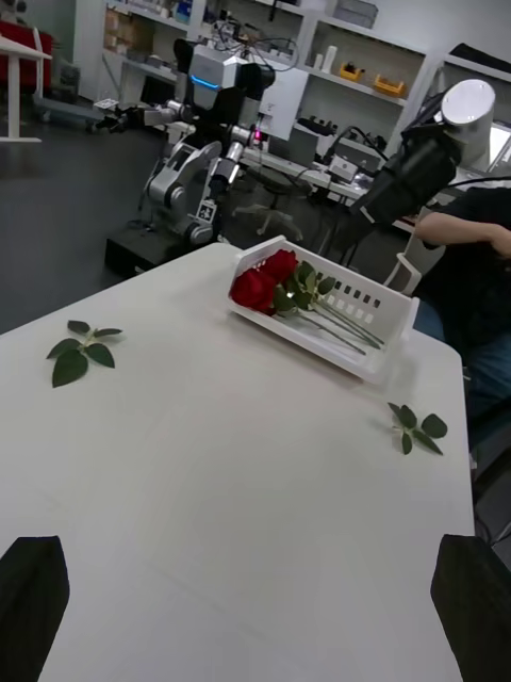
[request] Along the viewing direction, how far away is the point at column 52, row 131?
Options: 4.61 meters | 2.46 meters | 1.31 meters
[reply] 4.61 meters
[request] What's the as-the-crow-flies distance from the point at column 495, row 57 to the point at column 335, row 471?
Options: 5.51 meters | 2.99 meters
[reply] 5.51 meters
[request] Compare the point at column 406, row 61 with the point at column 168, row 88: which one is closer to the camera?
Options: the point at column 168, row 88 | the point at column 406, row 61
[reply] the point at column 406, row 61
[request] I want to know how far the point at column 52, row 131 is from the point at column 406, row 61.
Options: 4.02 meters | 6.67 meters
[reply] 4.02 meters
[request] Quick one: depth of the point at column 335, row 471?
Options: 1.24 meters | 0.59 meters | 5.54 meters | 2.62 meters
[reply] 0.59 meters
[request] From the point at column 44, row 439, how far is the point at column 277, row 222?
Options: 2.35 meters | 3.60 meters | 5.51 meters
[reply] 3.60 meters
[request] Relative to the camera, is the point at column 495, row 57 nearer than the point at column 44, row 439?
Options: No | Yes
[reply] No
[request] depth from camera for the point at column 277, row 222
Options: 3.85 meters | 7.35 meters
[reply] 3.85 meters
